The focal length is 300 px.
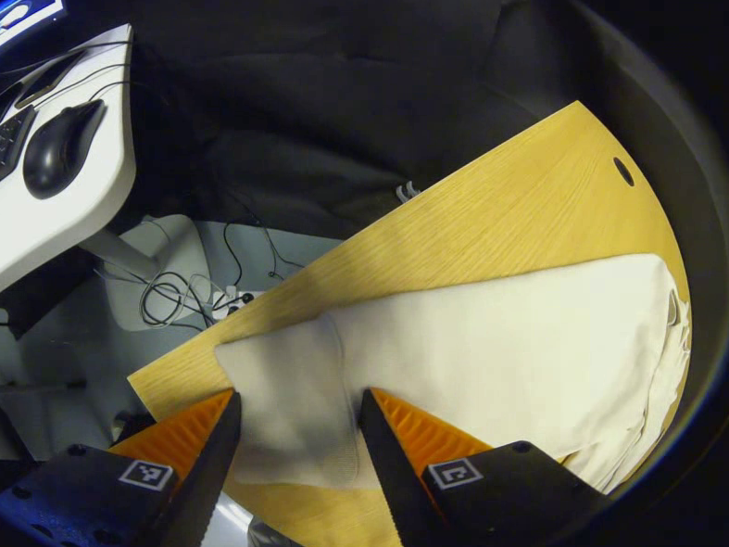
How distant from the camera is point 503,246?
0.652 feet

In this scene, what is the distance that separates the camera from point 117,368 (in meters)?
0.82

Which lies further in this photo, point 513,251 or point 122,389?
point 122,389

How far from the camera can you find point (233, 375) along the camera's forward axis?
0.460ft

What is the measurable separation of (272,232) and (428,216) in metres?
1.00

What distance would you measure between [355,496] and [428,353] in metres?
0.12

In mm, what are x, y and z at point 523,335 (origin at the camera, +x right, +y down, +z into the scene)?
(110, 45, 176)

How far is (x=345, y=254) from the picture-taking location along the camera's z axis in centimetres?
17.4

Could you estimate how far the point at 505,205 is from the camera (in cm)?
21.2

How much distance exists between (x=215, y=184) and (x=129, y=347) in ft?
2.63

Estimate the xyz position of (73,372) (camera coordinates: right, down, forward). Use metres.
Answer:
(-1.239, 0.509, 0.746)

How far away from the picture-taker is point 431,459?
8.3cm

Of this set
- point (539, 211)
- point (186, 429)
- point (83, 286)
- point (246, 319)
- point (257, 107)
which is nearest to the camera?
point (186, 429)

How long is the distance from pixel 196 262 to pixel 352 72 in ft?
2.88

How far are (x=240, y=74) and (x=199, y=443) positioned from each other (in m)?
0.73

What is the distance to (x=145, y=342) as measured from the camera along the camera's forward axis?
0.88 meters

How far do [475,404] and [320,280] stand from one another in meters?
0.13

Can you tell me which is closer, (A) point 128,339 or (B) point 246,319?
(B) point 246,319

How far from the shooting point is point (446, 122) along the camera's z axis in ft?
2.25

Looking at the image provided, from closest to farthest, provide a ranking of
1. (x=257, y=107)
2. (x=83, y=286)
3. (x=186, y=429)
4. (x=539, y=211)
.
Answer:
(x=186, y=429), (x=539, y=211), (x=257, y=107), (x=83, y=286)

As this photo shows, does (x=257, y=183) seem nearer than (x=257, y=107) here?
No

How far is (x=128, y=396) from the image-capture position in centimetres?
81.3

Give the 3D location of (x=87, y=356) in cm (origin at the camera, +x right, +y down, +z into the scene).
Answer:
(-114.1, 41.0, 78.7)
